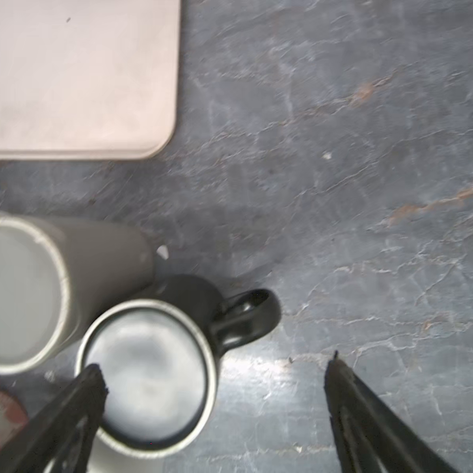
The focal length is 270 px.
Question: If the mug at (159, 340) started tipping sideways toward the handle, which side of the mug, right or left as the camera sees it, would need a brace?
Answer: Right

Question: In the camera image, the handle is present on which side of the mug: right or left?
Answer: Right

